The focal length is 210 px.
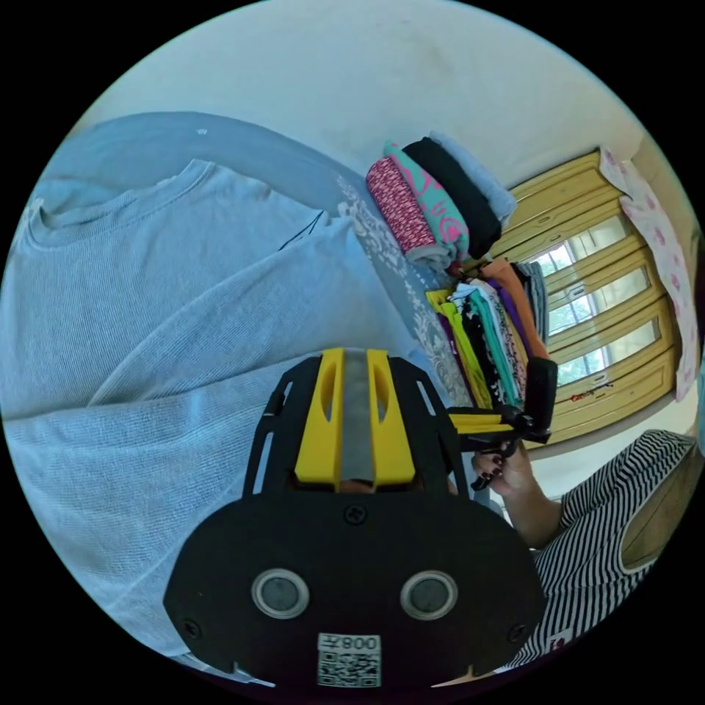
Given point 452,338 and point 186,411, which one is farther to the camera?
point 452,338

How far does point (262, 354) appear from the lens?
9.03 inches

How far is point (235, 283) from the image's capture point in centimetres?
23.0

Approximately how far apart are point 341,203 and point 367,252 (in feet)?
0.646

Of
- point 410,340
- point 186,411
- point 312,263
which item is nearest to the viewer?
point 186,411

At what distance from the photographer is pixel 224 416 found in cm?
16.8

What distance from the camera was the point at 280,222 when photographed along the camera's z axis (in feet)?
1.052

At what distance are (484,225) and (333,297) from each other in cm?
68.4

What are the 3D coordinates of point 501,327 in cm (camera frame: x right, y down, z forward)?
(54.1, -11.3, 63.7)

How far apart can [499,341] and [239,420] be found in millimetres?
806

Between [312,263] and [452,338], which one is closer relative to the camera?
[312,263]

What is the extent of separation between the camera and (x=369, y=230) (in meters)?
0.577

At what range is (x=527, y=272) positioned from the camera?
895 millimetres

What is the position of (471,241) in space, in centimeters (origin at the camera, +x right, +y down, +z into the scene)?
(48.0, -47.7, 68.2)

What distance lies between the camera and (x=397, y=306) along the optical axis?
517 mm

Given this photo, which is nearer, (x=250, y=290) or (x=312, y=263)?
(x=250, y=290)

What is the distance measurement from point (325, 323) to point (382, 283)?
0.264m

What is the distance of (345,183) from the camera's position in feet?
1.968

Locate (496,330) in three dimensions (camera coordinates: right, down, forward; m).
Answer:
(0.520, -0.103, 0.647)

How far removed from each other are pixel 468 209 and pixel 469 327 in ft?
1.490

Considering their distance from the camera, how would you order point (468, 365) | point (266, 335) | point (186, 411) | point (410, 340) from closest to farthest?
1. point (186, 411)
2. point (266, 335)
3. point (410, 340)
4. point (468, 365)

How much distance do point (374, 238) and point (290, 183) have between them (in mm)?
301

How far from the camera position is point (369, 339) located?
0.386 meters
